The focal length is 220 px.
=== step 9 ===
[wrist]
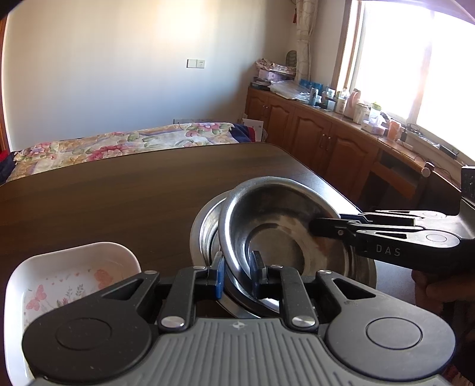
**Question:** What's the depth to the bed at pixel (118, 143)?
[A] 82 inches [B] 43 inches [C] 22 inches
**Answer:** [B] 43 inches

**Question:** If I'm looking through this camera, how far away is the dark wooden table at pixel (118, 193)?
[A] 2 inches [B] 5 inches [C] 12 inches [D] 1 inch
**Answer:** [C] 12 inches

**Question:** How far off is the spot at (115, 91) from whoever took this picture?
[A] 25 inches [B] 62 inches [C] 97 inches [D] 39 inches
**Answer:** [B] 62 inches

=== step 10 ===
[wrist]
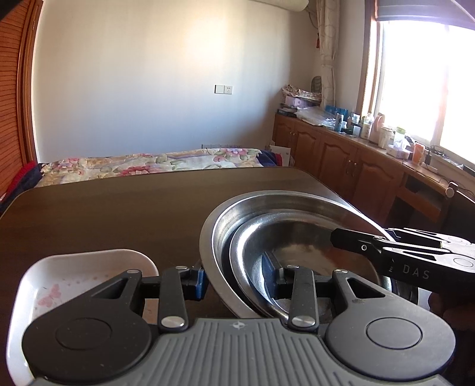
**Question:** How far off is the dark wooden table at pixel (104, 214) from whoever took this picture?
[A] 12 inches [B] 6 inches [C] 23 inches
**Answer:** [A] 12 inches

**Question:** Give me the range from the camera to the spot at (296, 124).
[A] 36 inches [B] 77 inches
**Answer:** [B] 77 inches

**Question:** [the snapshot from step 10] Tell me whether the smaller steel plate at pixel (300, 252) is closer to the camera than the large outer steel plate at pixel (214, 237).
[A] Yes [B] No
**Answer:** [B] No

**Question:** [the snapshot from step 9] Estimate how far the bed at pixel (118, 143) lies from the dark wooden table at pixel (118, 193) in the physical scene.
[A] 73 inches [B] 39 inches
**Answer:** [B] 39 inches

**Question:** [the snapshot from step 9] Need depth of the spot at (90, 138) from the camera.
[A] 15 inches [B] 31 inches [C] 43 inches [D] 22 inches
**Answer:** [C] 43 inches

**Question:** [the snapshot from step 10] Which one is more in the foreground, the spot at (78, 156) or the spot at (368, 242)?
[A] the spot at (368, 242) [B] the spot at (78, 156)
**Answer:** [A] the spot at (368, 242)

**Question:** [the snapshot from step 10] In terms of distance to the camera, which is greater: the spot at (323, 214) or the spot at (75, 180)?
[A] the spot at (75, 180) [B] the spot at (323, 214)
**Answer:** [A] the spot at (75, 180)

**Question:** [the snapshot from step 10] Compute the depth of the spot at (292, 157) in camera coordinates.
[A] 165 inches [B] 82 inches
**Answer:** [B] 82 inches

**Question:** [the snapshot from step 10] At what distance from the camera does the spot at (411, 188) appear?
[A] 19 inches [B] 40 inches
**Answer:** [B] 40 inches

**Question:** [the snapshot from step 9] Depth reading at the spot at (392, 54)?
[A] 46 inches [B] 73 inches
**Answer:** [A] 46 inches

